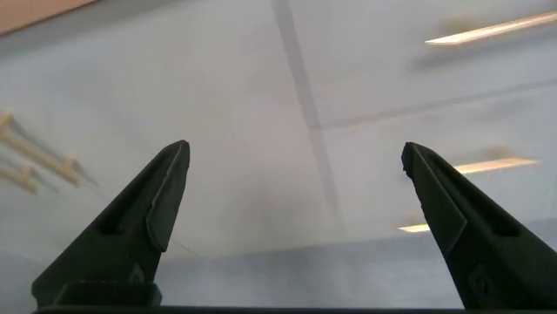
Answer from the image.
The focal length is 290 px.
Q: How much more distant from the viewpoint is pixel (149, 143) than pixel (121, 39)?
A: 11.6 cm
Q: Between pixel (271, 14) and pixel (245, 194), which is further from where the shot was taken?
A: pixel (245, 194)
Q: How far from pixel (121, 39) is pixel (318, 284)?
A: 72.9 cm
